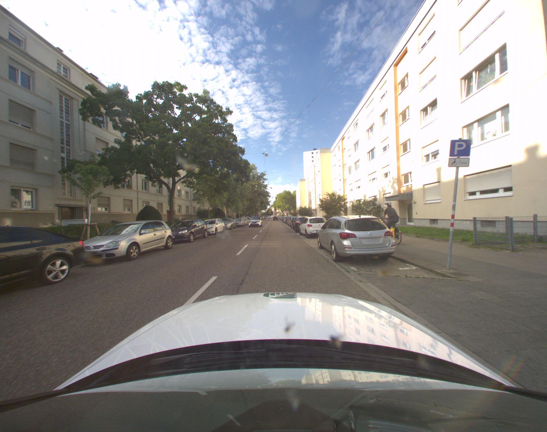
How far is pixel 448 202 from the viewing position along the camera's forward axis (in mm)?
12902

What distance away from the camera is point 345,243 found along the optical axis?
6062 millimetres

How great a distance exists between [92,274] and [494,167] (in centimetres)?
1673

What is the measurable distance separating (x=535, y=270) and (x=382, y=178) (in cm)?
1839

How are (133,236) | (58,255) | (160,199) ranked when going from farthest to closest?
(160,199) > (133,236) > (58,255)

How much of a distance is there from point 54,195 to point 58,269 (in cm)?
1816

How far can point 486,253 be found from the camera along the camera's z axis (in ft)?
22.2

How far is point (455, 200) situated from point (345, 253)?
433 inches

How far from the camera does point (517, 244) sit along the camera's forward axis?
7670mm

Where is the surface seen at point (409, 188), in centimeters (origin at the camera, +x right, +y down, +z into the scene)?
(1131, -225, 1748)

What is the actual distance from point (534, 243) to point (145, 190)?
120 feet

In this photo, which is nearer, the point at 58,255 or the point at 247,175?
the point at 58,255

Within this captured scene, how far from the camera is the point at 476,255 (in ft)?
21.2

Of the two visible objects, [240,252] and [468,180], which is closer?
[240,252]

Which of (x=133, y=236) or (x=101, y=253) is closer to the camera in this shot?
(x=101, y=253)

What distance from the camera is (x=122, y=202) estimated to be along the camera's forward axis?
81.2ft

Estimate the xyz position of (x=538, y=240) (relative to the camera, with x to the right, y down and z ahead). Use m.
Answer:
(10.18, 1.00, 7.97)

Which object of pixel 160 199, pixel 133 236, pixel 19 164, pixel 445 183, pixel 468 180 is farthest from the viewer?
pixel 160 199

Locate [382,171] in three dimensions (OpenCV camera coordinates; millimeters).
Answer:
(11174, -4494, 21682)

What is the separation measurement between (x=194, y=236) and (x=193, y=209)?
3623 centimetres

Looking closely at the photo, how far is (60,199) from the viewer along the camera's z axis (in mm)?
17550

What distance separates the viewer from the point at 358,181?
29.4m

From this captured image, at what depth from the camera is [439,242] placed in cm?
908
